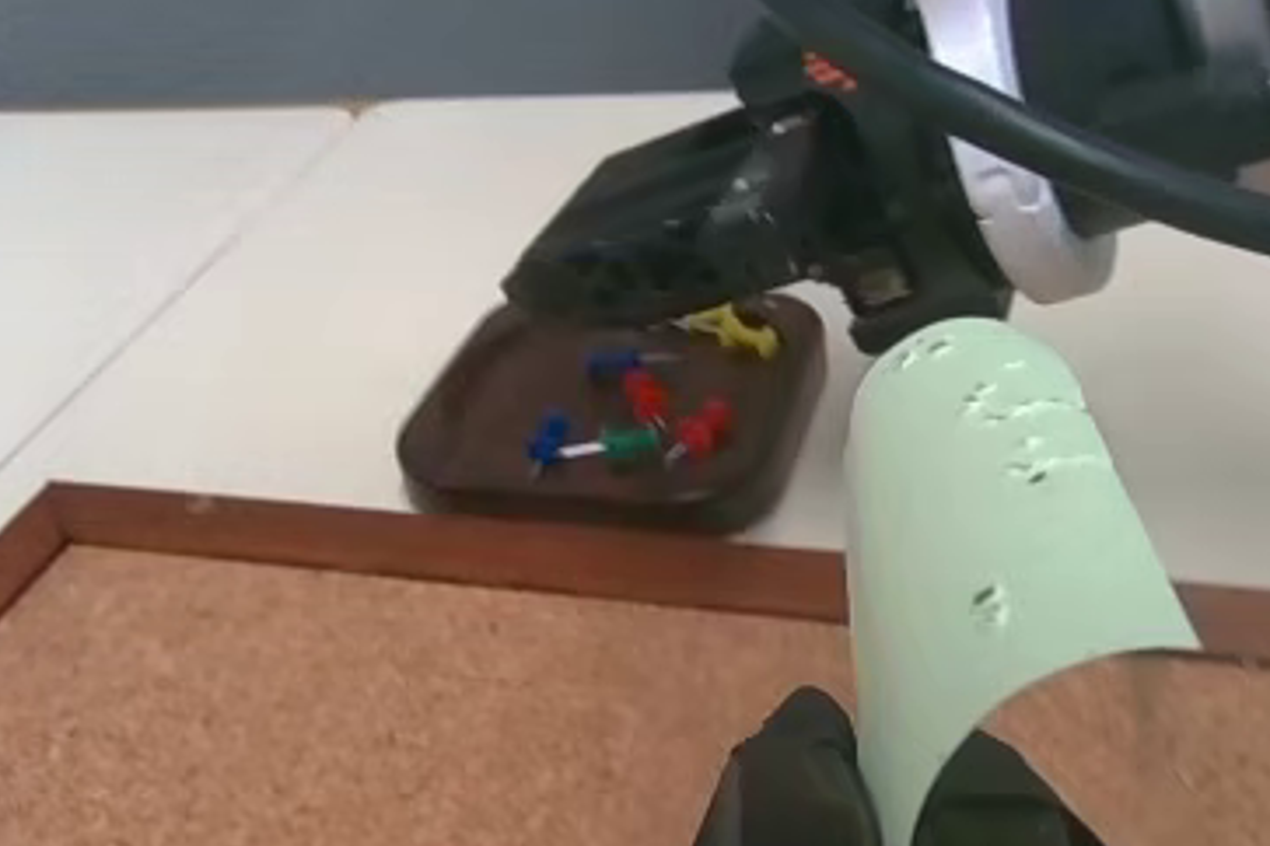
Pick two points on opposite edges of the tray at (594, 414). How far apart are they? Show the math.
Actual span ≈ 9.4 cm
Endpoints: (411, 414), (813, 414)
Apparent span = 813 − 411 = 402 px
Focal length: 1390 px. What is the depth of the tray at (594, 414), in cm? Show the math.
Distance from the camera = focal length × actual span ÷ apparent span = 1390 × 9.4 ÷ 402 = 32.5 cm
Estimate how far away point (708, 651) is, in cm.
24.7
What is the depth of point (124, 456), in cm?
34.7
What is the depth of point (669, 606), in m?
0.257
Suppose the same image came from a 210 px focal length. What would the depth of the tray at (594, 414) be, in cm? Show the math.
Distance from the camera = focal length × actual span ÷ apparent span = 210 × 9.4 ÷ 402 = 4.9 cm
